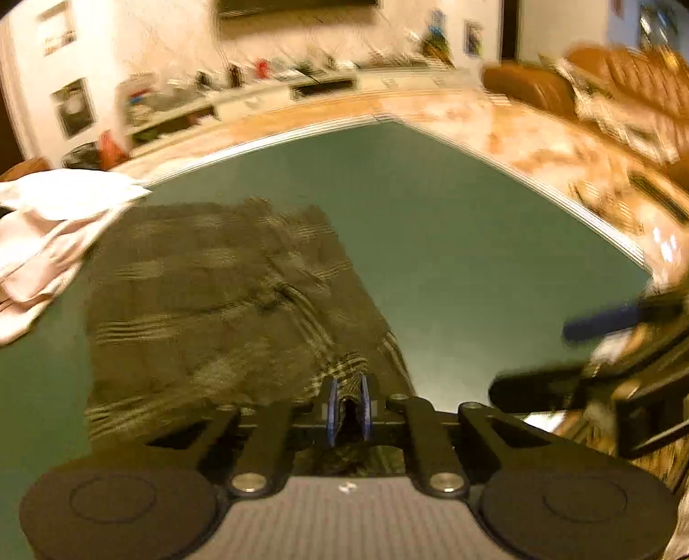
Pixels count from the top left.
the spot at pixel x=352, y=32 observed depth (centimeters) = 191.2
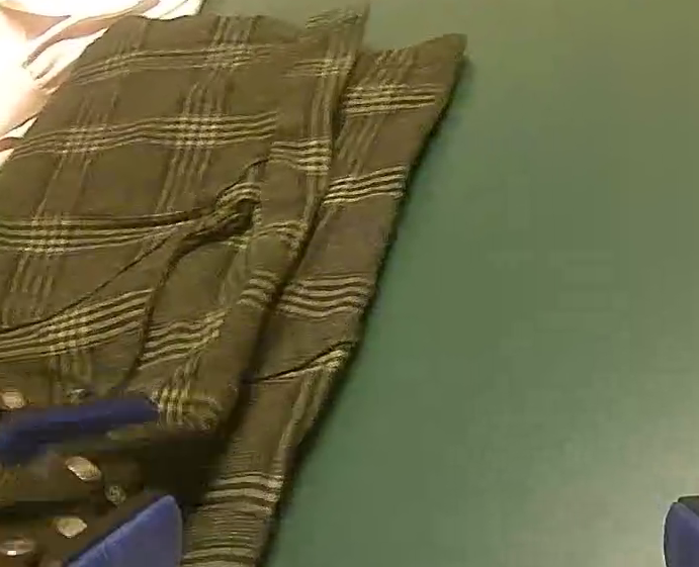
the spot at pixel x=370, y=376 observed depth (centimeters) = 25.4
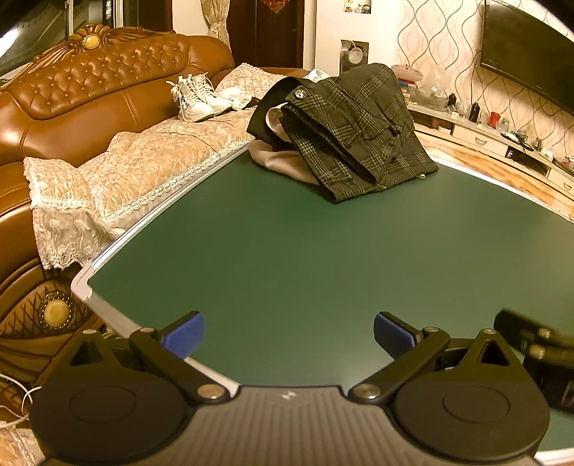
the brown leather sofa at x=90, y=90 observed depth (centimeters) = 78.5
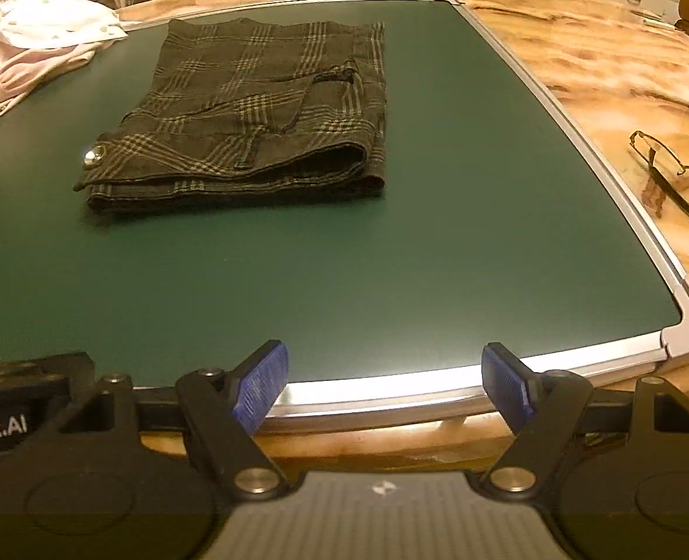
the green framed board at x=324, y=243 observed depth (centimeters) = 22.3
